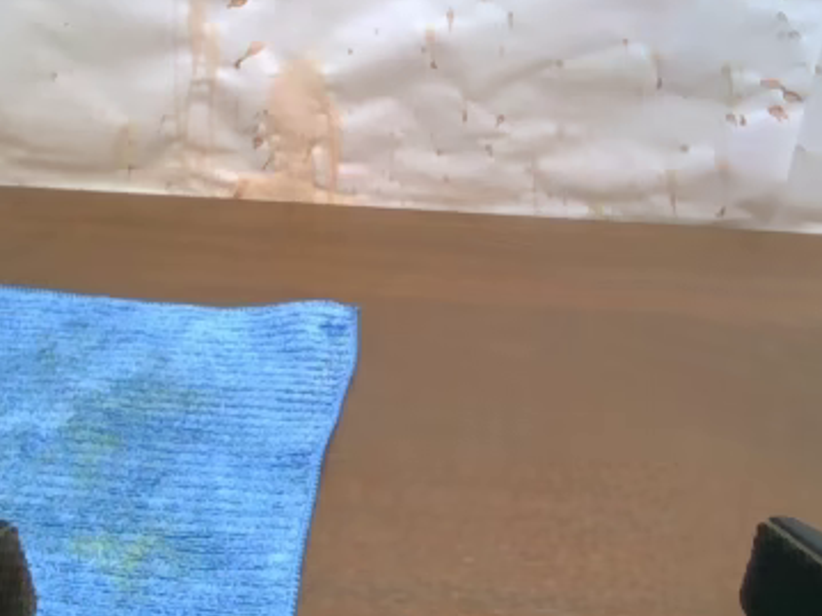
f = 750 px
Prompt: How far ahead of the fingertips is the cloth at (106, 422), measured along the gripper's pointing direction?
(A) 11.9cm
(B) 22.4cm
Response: B

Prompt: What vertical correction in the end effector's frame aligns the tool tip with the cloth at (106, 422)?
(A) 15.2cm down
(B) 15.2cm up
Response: A

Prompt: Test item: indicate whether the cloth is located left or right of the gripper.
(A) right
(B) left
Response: B

